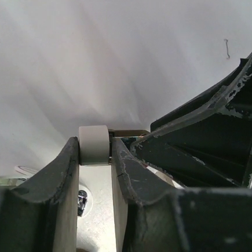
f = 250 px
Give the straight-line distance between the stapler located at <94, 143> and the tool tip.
0.8in
